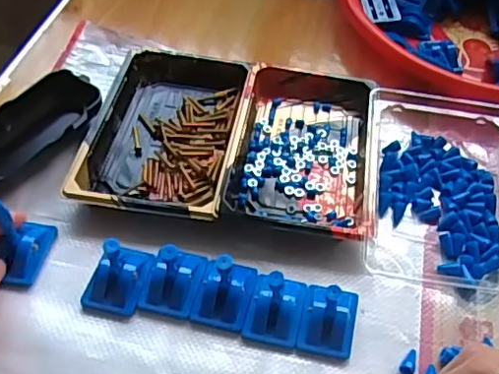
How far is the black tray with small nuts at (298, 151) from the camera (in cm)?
45.3
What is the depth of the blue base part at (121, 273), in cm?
36.2
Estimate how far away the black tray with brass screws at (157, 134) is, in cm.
45.4
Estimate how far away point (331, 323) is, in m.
0.36
